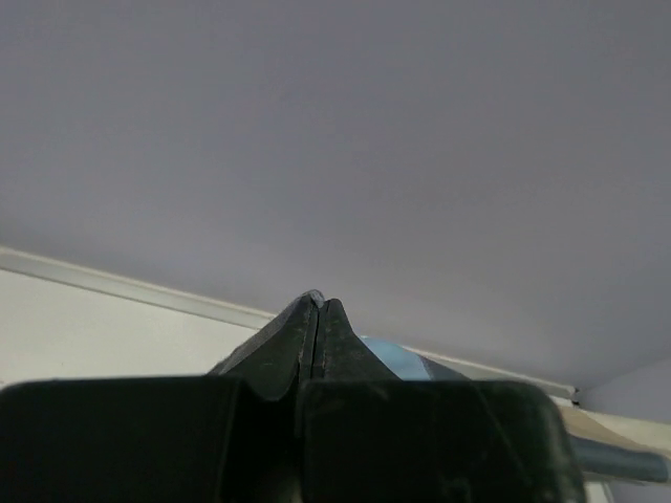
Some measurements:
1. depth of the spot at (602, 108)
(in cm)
I'd say 36.3cm.
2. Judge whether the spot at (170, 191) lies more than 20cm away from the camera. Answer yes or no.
yes
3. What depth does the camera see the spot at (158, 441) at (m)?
Estimated at 0.031m.
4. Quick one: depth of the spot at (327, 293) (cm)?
Its depth is about 61.0cm.
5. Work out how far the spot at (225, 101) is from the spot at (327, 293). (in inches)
Approximately 12.7in.
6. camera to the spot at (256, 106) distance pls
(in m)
About 0.370m from the camera.
